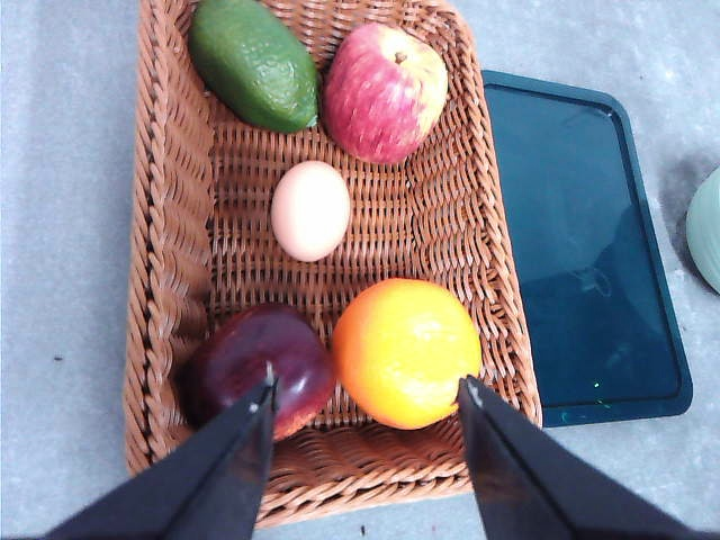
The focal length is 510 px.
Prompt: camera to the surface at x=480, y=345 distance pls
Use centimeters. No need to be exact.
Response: 29 cm

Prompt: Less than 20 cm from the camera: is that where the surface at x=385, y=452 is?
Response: no

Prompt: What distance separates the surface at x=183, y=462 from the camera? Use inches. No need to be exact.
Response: 3 in

